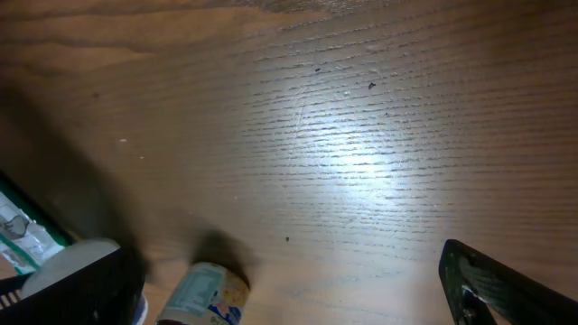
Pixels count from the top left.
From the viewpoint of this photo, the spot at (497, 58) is 12.5 centimeters away.
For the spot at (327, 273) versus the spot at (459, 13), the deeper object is the spot at (327, 273).
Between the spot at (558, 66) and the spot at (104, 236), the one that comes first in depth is the spot at (558, 66).
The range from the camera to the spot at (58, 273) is 25.8 centimeters.
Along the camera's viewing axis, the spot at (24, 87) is 21.0 centimeters out.
